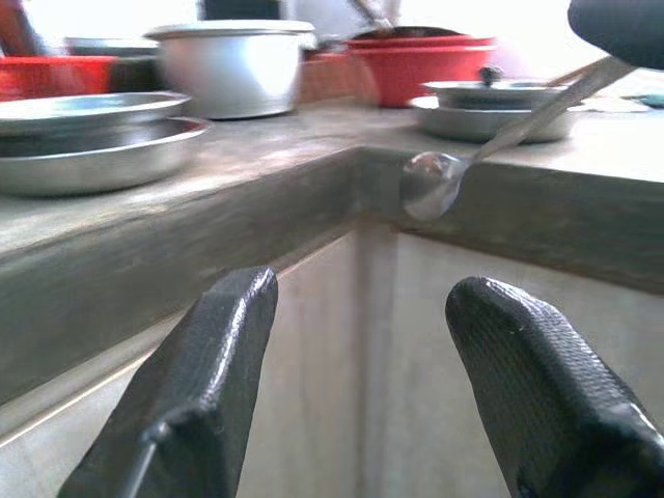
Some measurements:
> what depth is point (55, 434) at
approx. 236 mm
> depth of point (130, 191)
approx. 276 mm
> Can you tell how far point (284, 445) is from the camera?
approx. 434 mm
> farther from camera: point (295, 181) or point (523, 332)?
point (295, 181)
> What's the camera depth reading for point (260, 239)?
approx. 331 mm
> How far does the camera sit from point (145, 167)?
approx. 276 mm
